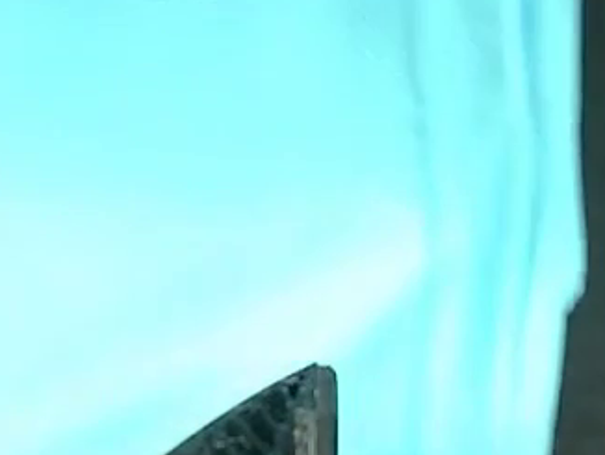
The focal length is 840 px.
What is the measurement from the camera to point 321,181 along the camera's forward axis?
0.576 ft

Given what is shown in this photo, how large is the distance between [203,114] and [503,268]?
7.0cm

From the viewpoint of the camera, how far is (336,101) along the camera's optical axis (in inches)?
6.78

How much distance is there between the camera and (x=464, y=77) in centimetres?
16.7

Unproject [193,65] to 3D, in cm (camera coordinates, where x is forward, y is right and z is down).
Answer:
(17.5, -2.2, -3.3)

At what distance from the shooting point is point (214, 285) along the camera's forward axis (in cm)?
18.4

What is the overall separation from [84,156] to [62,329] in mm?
40

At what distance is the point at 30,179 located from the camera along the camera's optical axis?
18.5 centimetres

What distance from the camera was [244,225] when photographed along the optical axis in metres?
0.180

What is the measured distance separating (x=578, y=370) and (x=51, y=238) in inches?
4.62

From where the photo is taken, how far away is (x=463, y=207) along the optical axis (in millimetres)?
171

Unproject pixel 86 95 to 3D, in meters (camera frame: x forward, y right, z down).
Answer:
(0.180, -0.045, -0.027)

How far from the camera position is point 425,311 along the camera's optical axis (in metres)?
0.177

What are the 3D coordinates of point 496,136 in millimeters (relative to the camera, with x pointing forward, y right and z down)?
(168, 39, -18)

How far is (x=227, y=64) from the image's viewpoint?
174 mm

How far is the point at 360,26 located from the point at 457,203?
0.040m

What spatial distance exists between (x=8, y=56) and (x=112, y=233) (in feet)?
0.136

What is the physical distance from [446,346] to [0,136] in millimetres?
104
